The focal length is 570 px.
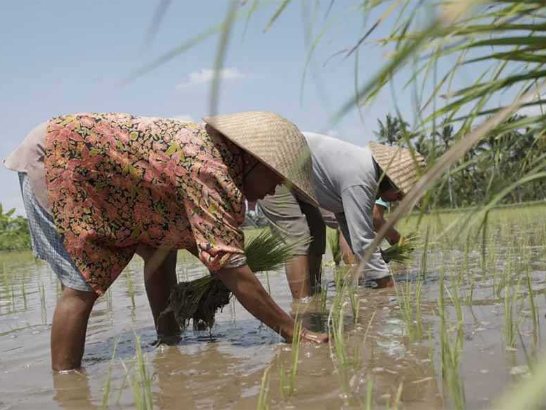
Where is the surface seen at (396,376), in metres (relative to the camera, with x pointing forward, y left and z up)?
(1.92, -0.42, -0.58)

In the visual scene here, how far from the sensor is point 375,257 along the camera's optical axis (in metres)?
3.76

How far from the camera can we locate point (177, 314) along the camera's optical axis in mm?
2853

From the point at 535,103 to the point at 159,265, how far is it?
2.27m

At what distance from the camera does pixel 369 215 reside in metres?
3.57

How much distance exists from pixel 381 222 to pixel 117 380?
3.00m

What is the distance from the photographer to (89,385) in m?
2.21

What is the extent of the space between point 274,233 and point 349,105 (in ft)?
8.71

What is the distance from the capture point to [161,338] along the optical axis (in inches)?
116

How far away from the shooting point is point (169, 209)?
8.25ft

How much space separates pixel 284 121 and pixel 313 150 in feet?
3.77

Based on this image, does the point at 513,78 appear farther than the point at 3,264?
No

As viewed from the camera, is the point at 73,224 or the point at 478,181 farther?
the point at 73,224

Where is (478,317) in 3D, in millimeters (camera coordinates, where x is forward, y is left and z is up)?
(2658, -963, -529)

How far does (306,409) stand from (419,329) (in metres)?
0.77

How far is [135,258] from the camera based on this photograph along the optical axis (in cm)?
976

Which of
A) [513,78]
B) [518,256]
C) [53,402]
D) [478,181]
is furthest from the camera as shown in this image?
[518,256]

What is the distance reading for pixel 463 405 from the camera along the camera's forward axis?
1444 mm

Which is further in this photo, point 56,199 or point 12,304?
point 12,304

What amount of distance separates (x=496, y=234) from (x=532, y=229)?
51 centimetres

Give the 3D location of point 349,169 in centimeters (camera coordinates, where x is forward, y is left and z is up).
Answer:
(352, -48, 22)

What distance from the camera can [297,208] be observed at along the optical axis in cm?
373

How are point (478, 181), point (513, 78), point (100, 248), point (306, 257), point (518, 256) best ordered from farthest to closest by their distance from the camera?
point (518, 256) → point (306, 257) → point (100, 248) → point (478, 181) → point (513, 78)
